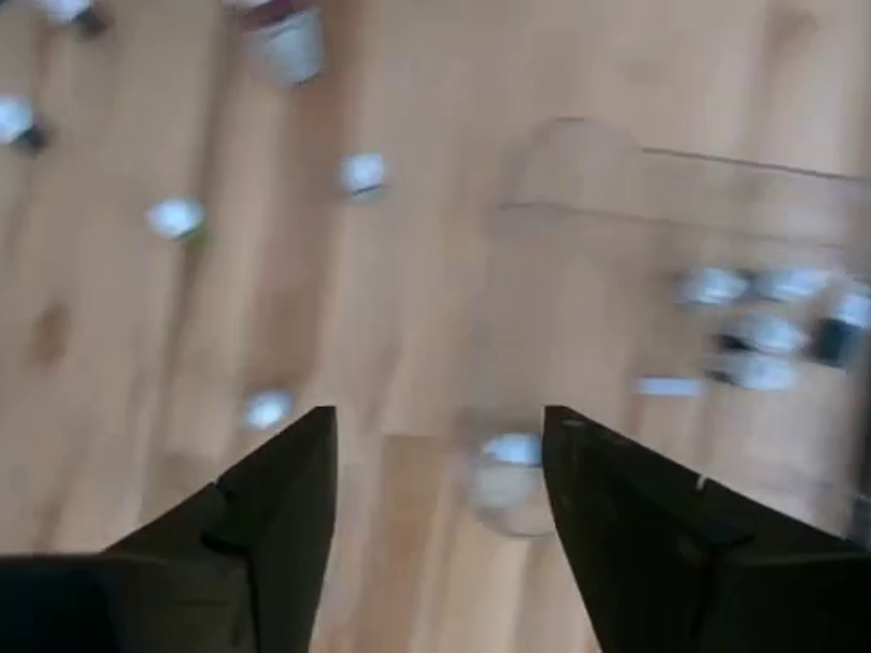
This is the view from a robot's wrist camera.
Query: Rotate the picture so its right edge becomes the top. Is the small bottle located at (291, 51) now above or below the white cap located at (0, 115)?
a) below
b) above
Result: b
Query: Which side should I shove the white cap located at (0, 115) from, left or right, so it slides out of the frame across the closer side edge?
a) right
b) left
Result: a
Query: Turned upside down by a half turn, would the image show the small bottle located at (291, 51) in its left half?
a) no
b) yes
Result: a
